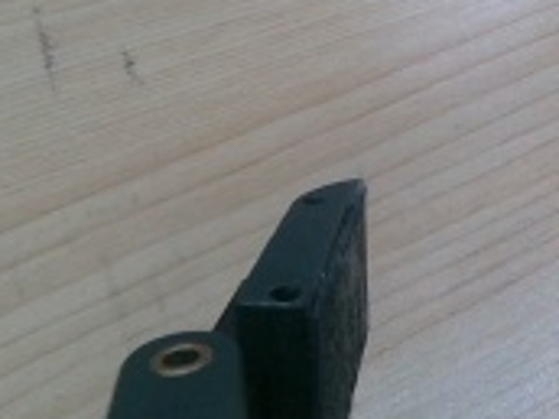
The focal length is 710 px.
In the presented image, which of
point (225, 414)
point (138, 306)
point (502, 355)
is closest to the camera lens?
point (225, 414)

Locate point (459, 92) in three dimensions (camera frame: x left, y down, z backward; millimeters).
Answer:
(-50, -33, -193)

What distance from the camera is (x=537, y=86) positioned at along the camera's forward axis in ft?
0.622

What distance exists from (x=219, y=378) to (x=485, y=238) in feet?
0.361

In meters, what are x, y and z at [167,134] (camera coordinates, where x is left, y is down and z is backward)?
(0.029, -0.020, -0.200)

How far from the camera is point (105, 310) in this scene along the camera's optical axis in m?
0.172

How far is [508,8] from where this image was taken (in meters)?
0.209

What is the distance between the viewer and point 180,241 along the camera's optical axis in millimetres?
180

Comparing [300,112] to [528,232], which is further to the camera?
[300,112]

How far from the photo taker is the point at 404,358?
0.152m

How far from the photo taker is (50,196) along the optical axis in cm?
19.4

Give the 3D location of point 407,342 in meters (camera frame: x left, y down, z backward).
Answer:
(-0.028, 0.029, -0.154)

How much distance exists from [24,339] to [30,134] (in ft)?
0.201

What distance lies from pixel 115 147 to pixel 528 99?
11.2 cm

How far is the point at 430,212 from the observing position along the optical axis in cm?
17.2

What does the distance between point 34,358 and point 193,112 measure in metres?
0.074

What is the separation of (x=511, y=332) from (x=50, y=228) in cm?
11.4

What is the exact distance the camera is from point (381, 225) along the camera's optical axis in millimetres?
172

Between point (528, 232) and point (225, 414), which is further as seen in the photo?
point (528, 232)

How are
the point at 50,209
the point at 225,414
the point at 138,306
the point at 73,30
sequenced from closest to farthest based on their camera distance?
the point at 225,414
the point at 138,306
the point at 50,209
the point at 73,30

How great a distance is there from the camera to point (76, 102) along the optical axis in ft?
0.696

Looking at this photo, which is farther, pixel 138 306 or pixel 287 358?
pixel 138 306
